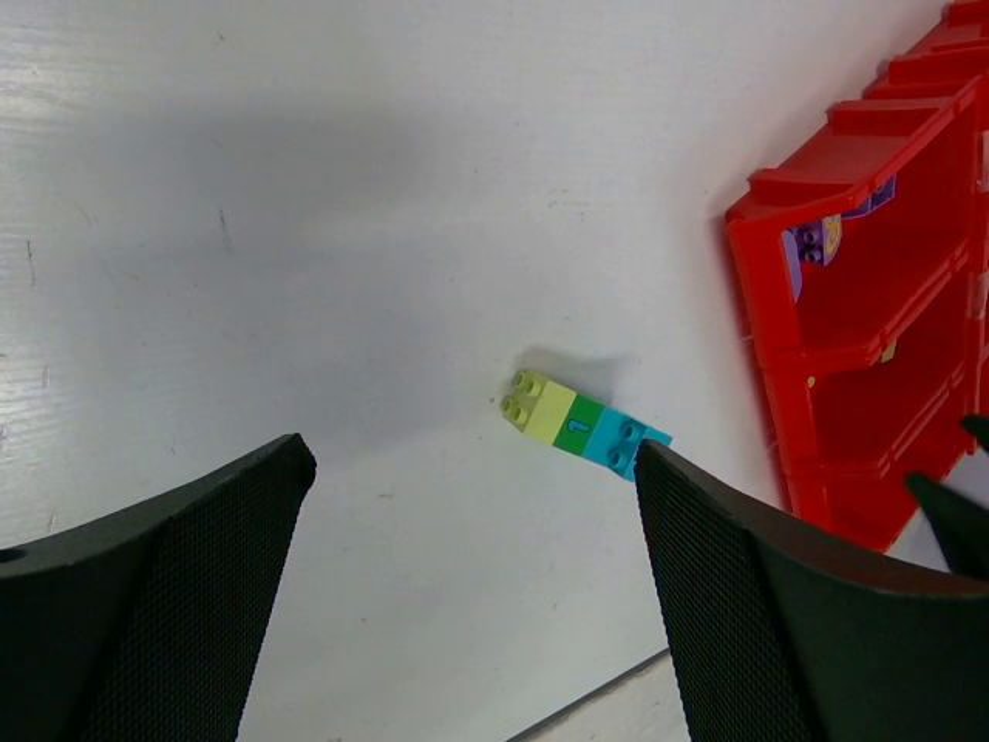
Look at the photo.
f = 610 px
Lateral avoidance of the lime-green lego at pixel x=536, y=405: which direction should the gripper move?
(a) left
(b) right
a
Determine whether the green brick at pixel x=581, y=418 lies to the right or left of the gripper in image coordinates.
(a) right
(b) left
a
